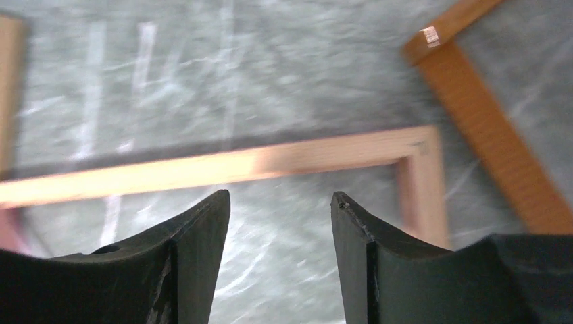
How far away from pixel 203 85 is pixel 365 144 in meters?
0.113

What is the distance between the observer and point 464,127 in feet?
0.482

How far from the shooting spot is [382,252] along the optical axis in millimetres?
69

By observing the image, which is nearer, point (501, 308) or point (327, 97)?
point (501, 308)

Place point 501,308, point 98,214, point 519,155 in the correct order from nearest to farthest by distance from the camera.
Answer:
point 501,308
point 519,155
point 98,214

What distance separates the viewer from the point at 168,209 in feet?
0.697

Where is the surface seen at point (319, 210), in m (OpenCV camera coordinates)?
(0.018, 0.033, 0.191)

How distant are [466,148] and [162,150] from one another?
197 millimetres

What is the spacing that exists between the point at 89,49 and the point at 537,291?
0.867 ft

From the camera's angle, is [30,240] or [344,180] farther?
[30,240]

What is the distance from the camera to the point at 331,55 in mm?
177

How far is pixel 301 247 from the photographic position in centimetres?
19.7

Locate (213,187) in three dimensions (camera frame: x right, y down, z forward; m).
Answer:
(-0.055, 0.019, 0.204)

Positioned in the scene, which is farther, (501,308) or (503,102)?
(503,102)

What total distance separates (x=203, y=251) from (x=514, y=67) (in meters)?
0.182

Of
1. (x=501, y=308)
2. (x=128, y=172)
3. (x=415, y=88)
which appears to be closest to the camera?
(x=501, y=308)

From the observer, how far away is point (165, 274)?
74 mm

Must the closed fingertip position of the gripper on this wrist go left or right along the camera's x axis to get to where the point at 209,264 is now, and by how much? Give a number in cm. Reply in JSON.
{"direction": "left", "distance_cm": 2.6}

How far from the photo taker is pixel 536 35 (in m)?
0.154

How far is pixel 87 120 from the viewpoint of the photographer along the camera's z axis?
0.710 ft

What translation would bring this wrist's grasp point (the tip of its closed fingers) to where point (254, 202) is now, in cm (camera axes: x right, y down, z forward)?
(-2.0, 0.9, 5.0)

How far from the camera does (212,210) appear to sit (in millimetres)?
117

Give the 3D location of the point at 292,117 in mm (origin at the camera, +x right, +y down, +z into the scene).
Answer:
(0, -27, 187)

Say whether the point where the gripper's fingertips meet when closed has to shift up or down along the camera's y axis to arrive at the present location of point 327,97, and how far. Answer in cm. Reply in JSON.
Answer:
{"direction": "up", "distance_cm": 5.8}

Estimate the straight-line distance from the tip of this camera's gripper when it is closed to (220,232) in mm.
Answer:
34

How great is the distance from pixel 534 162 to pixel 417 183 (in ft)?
0.183

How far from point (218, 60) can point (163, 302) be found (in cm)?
15.6
